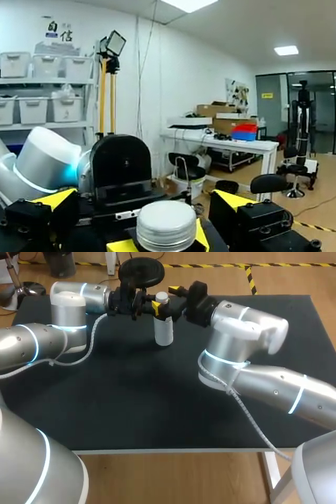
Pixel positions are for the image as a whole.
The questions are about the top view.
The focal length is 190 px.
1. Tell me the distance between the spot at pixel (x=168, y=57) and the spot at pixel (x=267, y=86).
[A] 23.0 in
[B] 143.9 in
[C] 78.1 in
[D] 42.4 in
[B]
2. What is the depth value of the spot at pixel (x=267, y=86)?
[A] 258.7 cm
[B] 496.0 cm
[B]
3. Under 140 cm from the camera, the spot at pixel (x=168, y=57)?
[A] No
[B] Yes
[A]
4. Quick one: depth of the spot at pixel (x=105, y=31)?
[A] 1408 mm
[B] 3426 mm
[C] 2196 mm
[C]
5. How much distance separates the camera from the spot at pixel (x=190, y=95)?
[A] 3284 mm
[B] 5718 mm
[A]
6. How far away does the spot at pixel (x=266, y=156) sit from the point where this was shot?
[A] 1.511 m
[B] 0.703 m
[A]
